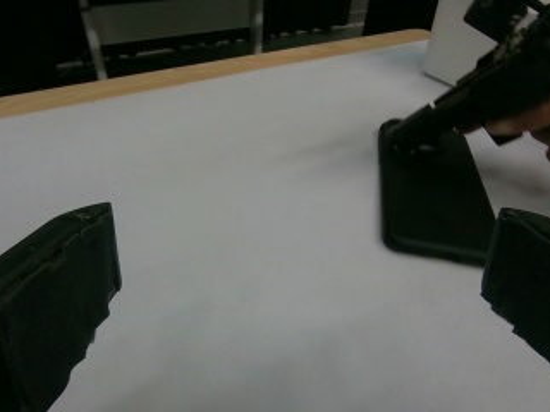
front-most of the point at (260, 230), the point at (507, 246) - The point at (507, 246).
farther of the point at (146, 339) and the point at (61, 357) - The point at (146, 339).
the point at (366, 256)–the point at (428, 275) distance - 4 cm.
